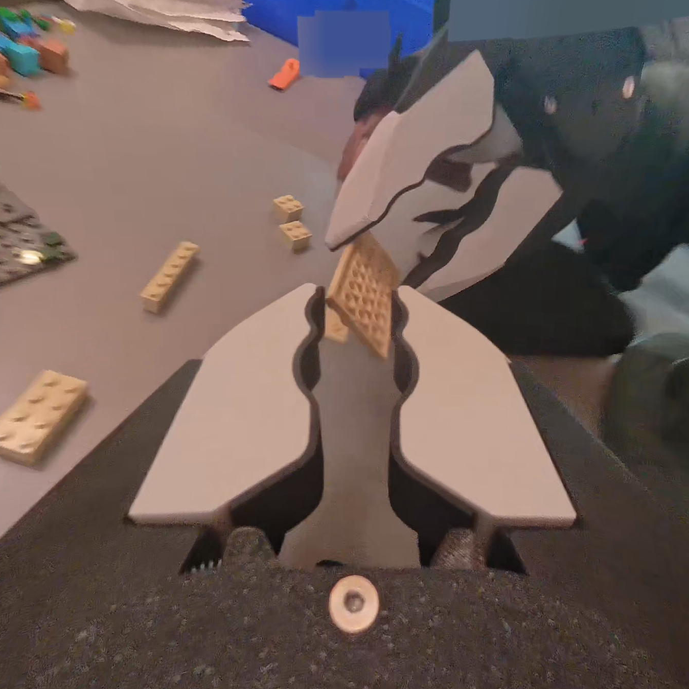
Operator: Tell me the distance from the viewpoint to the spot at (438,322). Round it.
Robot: Somewhere near 11 centimetres.
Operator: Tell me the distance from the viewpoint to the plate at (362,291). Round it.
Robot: Somewhere near 16 centimetres.
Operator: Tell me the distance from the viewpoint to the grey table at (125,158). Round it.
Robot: Somewhere near 28 centimetres.
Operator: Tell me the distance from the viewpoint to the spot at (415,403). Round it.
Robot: Somewhere near 8 centimetres.
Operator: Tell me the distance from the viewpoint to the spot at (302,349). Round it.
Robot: Somewhere near 10 centimetres.
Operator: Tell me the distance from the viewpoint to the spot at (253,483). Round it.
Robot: Somewhere near 7 centimetres.
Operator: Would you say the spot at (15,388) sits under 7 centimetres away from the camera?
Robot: no
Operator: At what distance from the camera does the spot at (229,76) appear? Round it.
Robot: Approximately 40 centimetres.
